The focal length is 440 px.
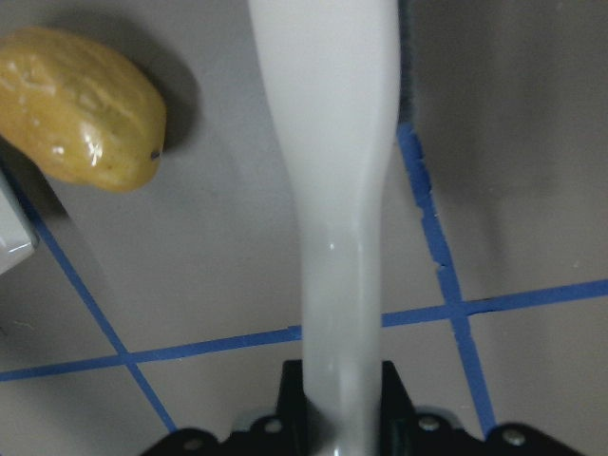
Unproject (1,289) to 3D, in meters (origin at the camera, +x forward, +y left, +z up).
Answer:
(0.321, 0.227, -0.047)

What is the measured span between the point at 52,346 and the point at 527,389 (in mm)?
337

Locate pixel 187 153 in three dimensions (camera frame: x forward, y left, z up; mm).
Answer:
(235, 65, 38)

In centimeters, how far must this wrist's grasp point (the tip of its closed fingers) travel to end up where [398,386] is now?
3.1

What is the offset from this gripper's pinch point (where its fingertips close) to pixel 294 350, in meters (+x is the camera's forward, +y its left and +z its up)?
(0.125, 0.021, -0.021)

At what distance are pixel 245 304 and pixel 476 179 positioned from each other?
15.4cm

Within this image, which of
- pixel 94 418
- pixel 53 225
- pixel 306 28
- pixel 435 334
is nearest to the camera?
pixel 306 28

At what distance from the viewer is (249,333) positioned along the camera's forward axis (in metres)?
0.286

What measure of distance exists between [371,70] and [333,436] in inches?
3.98

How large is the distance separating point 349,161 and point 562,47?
0.401 ft

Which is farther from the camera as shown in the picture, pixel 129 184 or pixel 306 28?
pixel 129 184

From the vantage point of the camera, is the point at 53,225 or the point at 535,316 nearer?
the point at 535,316

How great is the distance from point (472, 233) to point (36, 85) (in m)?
0.208

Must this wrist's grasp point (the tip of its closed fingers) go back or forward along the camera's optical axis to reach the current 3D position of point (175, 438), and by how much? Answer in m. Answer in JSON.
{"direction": "back", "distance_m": 0.056}

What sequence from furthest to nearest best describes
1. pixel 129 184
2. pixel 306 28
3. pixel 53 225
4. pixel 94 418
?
pixel 94 418
pixel 53 225
pixel 129 184
pixel 306 28

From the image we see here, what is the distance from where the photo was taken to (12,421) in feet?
1.328

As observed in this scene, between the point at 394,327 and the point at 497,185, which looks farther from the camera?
the point at 394,327

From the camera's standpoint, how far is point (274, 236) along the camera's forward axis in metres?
0.247

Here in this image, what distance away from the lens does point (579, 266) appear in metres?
0.216

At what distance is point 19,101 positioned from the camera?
0.598 ft

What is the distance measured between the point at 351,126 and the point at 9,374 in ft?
1.312

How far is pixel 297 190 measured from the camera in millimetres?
125

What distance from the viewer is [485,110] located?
0.193 m

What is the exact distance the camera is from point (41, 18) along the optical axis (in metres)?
0.218

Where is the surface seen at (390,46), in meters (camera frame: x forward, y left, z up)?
(0.112, -0.021, 0.046)

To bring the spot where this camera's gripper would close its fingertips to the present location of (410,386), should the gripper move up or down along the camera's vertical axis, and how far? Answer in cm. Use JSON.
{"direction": "down", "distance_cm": 4.2}

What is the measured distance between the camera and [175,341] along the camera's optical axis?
0.305 m
